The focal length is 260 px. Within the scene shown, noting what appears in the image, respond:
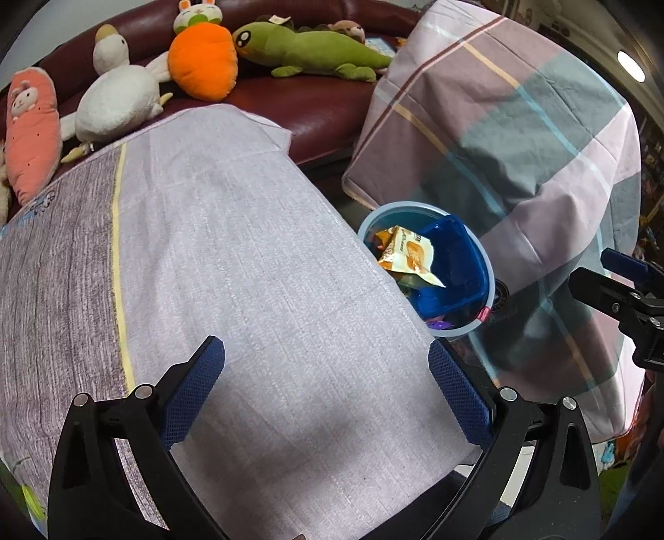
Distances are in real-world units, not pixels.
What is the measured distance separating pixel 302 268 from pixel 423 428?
18.9 centimetres

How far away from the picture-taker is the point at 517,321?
367 mm

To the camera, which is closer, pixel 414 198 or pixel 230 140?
pixel 230 140

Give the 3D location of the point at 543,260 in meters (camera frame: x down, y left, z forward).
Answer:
(-0.016, -0.363, 0.309)

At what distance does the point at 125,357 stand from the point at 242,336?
12.5 cm

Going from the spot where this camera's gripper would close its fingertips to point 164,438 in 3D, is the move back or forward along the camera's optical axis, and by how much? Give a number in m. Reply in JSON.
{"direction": "back", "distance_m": 0.078}

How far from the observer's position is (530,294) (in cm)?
33.8

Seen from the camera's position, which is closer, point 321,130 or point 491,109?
point 491,109

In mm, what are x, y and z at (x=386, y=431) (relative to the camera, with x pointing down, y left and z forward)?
(133, -51, 175)

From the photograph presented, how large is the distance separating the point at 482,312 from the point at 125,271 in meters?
0.463

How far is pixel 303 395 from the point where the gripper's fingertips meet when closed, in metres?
0.087

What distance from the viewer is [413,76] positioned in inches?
13.51

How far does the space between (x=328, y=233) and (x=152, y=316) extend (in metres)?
0.203

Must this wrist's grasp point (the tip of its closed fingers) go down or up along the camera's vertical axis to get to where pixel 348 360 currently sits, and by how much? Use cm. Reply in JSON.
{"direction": "down", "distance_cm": 4.2}

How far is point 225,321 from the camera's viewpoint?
210mm

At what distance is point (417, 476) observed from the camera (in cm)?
15.3

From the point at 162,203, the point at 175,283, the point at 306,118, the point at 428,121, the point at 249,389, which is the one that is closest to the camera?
the point at 249,389

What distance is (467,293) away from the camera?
0.353 m

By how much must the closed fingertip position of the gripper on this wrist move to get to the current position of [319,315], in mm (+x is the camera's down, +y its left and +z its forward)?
(6, 5, 93)

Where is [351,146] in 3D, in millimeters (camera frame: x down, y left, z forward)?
(-339, -73, 639)

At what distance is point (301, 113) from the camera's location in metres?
0.584

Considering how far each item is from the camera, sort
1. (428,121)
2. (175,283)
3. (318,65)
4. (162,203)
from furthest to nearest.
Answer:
(318,65) > (428,121) > (162,203) > (175,283)

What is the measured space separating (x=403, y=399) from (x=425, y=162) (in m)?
0.413

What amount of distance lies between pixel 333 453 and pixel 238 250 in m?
0.208

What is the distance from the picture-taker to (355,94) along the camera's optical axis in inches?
25.50

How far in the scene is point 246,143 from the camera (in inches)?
13.79

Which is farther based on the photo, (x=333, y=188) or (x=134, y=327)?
(x=333, y=188)
